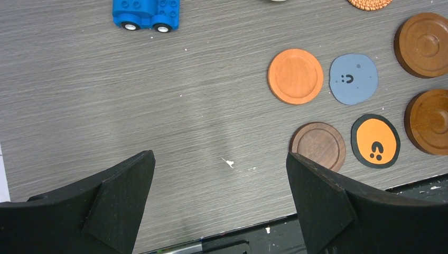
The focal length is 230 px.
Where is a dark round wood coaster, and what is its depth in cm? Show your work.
Pixel: (318, 143)
Edge pixels: (295, 131), (345, 154)
Size in the image = √((345 - 295)² + (154 - 131)²) = 55 px
Physical size ≈ 8.8 cm
Distance = focal length · physical size / size in the image = 230 · 8.8 / 55 = 36.8 cm
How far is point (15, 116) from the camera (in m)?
0.331
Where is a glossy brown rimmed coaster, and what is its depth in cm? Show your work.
Pixel: (420, 43)
Edge pixels: (421, 13), (421, 77)
Size in the image = 77 - 13 = 64 px
Physical size ≈ 10.8 cm
Distance = focal length · physical size / size in the image = 230 · 10.8 / 64 = 38.8 cm
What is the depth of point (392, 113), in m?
0.375
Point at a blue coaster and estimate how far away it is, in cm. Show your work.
Pixel: (353, 73)
Edge pixels: (353, 54), (353, 104)
Size in the image = 104 - 54 = 50 px
Physical size ≈ 8.4 cm
Distance = focal length · physical size / size in the image = 230 · 8.4 / 50 = 38.6 cm
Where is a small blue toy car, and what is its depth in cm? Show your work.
Pixel: (153, 14)
Edge pixels: (112, 16), (178, 16)
Size in the image = 178 - 112 = 66 px
Physical size ≈ 9.4 cm
Distance = focal length · physical size / size in the image = 230 · 9.4 / 66 = 32.8 cm
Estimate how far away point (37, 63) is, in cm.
33.8
